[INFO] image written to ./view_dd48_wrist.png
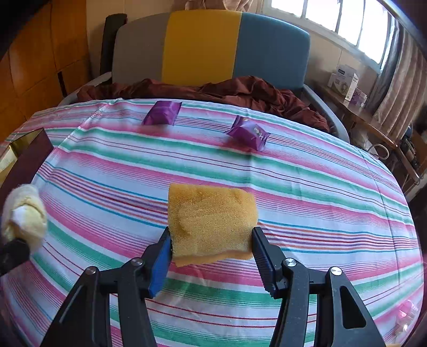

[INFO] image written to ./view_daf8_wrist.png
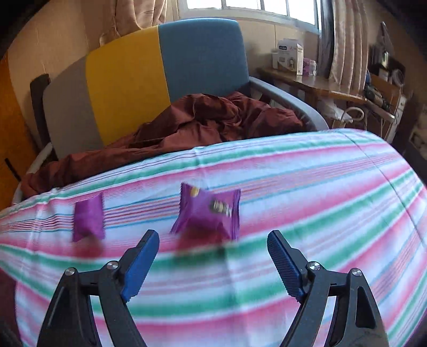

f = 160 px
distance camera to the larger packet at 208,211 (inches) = 5.6
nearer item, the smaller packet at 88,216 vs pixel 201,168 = smaller packet at 88,216
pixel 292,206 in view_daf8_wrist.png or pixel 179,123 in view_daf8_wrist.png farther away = pixel 179,123 in view_daf8_wrist.png
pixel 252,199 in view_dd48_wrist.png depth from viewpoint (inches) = 5.3
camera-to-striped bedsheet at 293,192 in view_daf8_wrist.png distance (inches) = 7.1
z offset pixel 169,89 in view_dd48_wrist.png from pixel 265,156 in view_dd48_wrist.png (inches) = 4.2
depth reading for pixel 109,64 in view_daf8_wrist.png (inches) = 18.1
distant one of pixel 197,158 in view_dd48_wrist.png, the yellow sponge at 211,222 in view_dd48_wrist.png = pixel 197,158 in view_dd48_wrist.png
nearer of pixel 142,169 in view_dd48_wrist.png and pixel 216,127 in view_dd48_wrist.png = pixel 142,169 in view_dd48_wrist.png
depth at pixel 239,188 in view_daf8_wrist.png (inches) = 7.6
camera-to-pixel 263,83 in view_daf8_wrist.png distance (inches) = 23.3
